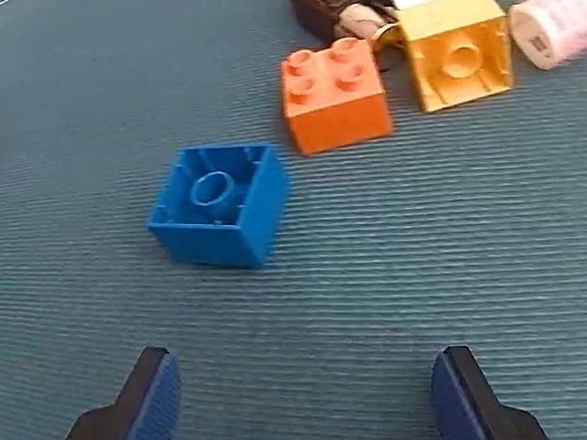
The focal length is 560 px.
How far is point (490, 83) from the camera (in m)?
0.175
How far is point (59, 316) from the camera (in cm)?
17.6
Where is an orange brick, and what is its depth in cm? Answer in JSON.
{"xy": [336, 95], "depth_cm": 17.3}
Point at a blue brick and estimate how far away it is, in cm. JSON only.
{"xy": [220, 205], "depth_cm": 15.7}
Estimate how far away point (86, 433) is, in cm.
8.6
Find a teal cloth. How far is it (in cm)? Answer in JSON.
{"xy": [494, 264], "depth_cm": 13.9}
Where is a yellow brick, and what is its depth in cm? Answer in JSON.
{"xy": [458, 49], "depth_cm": 16.5}
